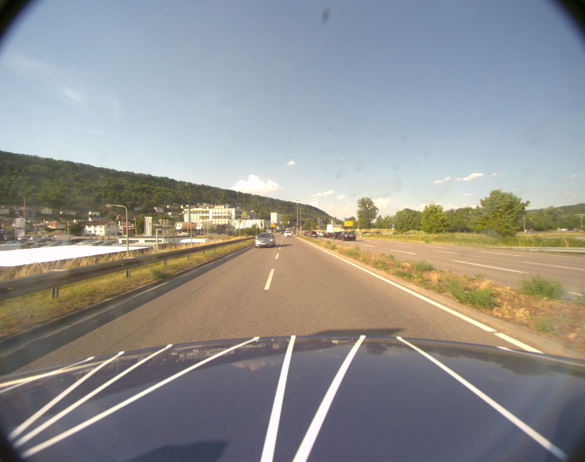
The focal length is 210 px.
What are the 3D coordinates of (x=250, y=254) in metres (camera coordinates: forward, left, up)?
(15.16, 3.18, -1.56)

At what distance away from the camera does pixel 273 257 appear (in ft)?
43.1

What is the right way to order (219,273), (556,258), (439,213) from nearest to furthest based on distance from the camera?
1. (219,273)
2. (556,258)
3. (439,213)

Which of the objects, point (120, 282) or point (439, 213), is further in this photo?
point (439, 213)

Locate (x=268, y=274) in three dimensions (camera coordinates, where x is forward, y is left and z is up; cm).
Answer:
(793, 96, -160)

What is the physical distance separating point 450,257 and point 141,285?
15472 millimetres

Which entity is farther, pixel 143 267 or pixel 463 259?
pixel 463 259

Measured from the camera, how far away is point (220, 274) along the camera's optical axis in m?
8.20

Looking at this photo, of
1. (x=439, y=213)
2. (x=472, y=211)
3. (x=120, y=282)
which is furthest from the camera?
(x=439, y=213)

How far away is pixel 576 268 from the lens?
9356mm

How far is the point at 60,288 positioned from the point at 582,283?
547 inches

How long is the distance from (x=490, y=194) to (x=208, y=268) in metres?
44.6

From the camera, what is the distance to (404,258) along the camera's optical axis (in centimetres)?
1150

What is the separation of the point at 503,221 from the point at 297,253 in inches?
1463

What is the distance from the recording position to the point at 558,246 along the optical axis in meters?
17.6

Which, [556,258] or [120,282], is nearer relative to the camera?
[120,282]

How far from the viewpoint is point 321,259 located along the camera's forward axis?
1141 cm

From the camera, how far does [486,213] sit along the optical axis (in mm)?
35578

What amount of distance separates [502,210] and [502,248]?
65.2ft

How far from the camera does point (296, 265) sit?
32.5 feet

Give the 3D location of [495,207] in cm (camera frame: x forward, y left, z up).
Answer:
(3284, -3227, 415)

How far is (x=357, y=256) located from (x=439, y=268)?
134 inches

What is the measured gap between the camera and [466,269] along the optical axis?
819cm
